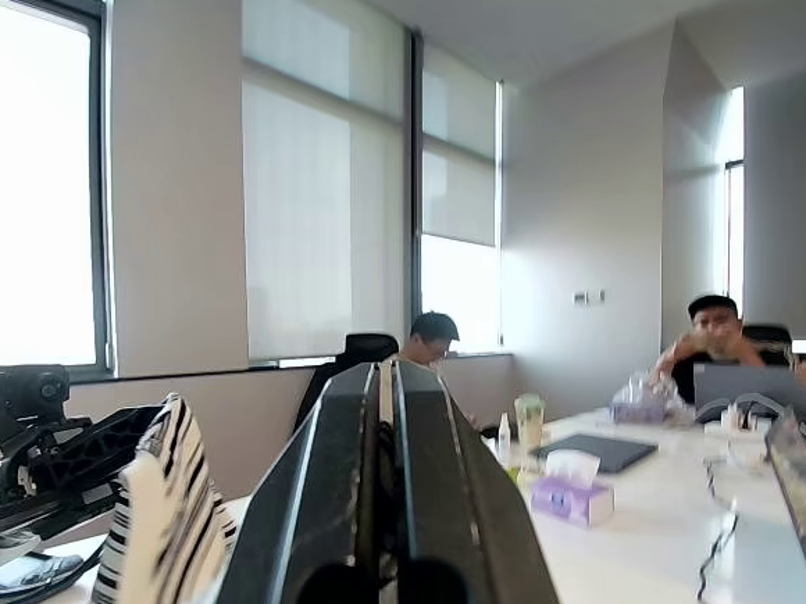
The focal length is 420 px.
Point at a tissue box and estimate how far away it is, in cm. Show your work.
Location: (582, 506)
Opposite edges: (530, 494), (613, 508)
Apparent size = sqrt((613 - 530)^2 + (508 - 494)^2) = 84 px
True size: about 15.2 cm
Depth = focal length * true size / apparent size = 420 * 15.2 / 84 = 76.0 cm
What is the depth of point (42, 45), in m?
1.559
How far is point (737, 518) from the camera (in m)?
0.786
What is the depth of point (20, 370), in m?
0.284
